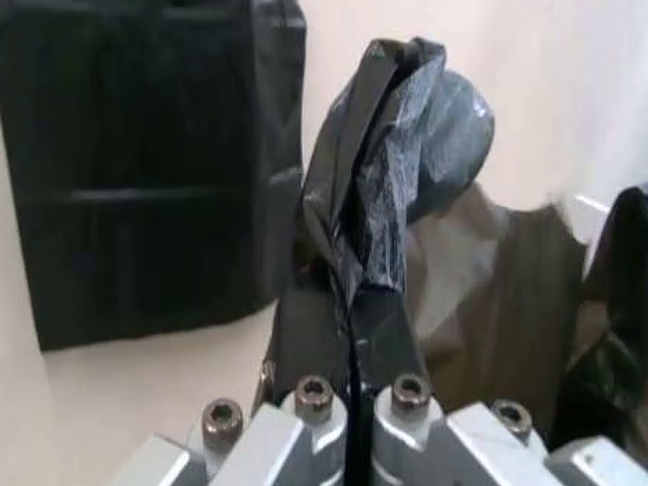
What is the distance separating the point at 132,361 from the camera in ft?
1.610

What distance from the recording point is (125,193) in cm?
39.1

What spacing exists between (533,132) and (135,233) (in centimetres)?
70.1

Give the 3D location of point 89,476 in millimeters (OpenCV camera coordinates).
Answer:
(-279, 208, 505)

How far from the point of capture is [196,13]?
0.386m

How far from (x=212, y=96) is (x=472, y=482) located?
387 mm

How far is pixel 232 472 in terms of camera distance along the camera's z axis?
7.1 cm

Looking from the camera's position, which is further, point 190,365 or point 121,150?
point 190,365

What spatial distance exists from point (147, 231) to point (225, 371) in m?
0.216

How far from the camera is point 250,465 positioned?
0.072 m

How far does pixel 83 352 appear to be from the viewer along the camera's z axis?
454mm

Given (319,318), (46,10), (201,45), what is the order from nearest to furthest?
(319,318)
(46,10)
(201,45)

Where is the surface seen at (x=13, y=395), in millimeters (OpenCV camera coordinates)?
(-313, 114, 423)

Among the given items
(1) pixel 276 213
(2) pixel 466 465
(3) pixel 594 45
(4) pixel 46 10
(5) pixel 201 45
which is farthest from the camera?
(3) pixel 594 45

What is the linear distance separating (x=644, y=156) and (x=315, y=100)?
991 millimetres

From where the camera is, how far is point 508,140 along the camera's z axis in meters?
0.787

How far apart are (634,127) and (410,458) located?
120.5 centimetres

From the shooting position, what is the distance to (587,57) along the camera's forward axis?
2.811ft

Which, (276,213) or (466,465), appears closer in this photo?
(466,465)

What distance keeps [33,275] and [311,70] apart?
1.068 ft

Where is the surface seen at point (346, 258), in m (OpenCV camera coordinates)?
(0.006, 0.003, 0.124)

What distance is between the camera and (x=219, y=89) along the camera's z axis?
1.370ft

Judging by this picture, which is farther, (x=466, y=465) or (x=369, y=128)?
(x=369, y=128)
